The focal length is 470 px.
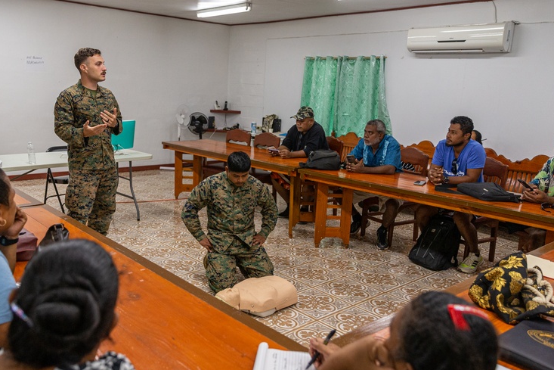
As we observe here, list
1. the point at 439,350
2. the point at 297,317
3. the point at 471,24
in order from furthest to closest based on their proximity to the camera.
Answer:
the point at 471,24 → the point at 297,317 → the point at 439,350

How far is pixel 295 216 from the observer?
4853 millimetres

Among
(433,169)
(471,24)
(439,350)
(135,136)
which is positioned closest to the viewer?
(439,350)

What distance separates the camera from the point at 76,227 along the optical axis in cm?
251

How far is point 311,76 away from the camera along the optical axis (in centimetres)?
739

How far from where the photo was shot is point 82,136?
3536 mm

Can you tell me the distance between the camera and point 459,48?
5659 millimetres

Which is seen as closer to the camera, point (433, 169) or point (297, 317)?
point (297, 317)

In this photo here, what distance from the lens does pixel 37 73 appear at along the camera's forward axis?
654 centimetres

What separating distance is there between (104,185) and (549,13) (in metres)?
4.85

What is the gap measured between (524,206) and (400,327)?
9.32 ft

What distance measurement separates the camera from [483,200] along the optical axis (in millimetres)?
3505

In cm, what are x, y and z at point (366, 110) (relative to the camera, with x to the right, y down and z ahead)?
(126, -107, 680)

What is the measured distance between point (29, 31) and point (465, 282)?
6.58 m

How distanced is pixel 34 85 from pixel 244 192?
4.80 m

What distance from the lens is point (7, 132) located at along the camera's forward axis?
640 cm

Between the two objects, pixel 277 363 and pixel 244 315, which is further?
pixel 244 315

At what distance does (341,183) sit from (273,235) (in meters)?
1.01

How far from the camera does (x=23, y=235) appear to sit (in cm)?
209

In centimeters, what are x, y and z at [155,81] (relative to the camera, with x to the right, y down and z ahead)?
(-208, -177, 792)

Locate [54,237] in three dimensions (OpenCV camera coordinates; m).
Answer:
(-0.99, 0.24, 2.05)

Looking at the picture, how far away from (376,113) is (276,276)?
396 centimetres

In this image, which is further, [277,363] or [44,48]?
[44,48]
